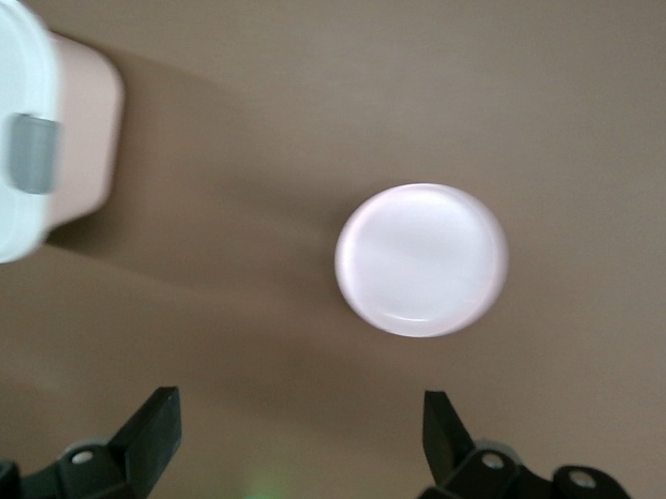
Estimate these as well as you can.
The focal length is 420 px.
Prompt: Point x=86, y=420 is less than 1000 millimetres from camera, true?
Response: yes

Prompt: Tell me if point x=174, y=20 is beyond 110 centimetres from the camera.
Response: no

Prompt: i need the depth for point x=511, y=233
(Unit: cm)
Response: ~47.5 centimetres

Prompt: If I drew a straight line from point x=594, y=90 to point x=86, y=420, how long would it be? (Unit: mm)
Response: ~788 millimetres

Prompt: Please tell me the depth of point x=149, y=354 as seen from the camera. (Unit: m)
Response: ~0.571 metres

